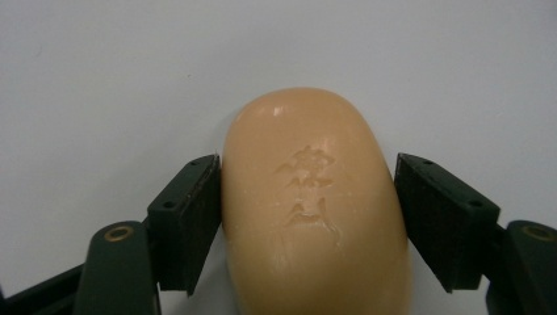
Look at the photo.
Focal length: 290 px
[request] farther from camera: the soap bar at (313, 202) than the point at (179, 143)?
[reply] Nope
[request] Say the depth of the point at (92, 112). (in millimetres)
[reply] It's about 127 mm away.
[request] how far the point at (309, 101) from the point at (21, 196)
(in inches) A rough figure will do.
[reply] Close to 5 in.
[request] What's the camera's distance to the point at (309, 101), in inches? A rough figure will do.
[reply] 4 in, roughly.
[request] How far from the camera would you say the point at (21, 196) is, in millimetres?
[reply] 112 mm or so.
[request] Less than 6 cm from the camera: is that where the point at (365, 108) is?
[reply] Nope
